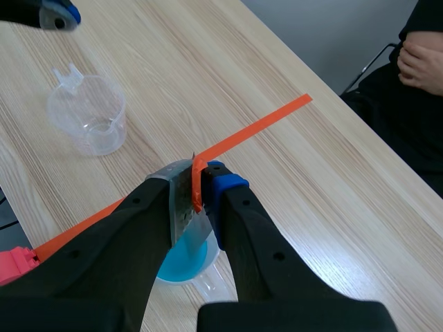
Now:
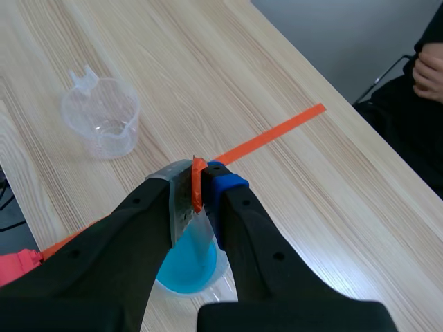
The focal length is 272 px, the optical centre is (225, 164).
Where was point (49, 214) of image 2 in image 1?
[40, 212]
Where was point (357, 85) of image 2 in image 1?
[345, 75]
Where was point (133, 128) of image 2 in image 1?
[121, 124]
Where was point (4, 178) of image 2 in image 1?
out of view
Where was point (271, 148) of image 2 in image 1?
[258, 139]
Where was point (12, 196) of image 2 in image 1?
[3, 197]
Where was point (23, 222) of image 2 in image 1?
[16, 222]
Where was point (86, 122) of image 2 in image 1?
[73, 120]
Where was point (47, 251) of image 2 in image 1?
[40, 248]
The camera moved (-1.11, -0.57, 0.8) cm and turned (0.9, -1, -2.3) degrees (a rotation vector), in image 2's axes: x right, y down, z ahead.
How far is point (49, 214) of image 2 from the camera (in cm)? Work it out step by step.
Match in image 1: (40, 212)
Lens distortion: small
Without the rotation = (40, 212) rotated by (-0.9, 1, 2.3) degrees = (45, 209)
Parallax in y = 209 - 214 = -5 px, too small to triangulate
Depth ~ 35.2 cm
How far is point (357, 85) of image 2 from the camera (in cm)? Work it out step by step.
Match in image 1: (345, 75)
Lens distortion: small
Without the rotation = (345, 75) rotated by (-0.9, 1, 2.3) degrees = (354, 84)
Parallax in x = 354 - 357 = -3 px, too small to triangulate
Depth ~ 108.5 cm
